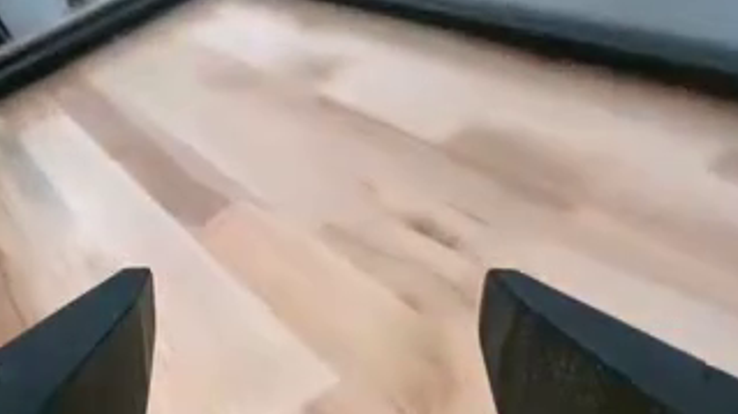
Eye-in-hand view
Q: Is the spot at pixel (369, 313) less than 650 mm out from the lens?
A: yes
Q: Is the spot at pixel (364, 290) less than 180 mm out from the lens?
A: no
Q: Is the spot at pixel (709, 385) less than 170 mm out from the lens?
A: yes
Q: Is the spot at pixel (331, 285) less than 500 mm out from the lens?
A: yes
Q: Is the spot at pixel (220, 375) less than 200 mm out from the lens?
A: no
